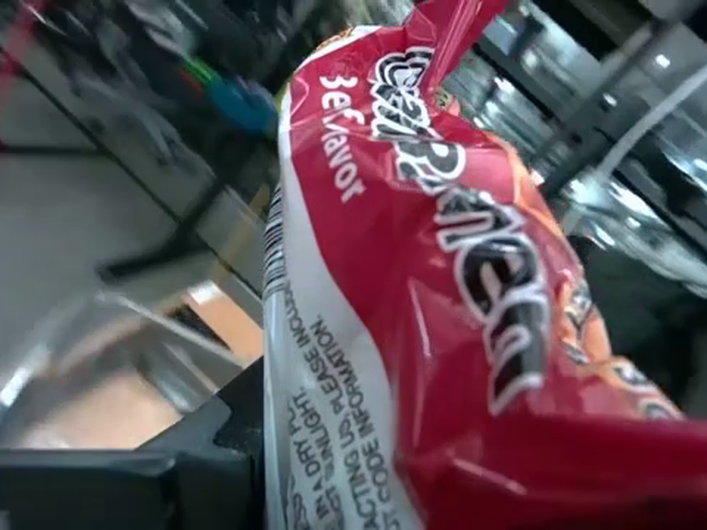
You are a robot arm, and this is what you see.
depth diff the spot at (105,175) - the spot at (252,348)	5.7 feet
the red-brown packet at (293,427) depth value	0.2 feet
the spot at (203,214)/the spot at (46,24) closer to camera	the spot at (203,214)
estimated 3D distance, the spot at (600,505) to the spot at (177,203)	8.8 feet
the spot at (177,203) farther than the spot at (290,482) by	8.0 feet
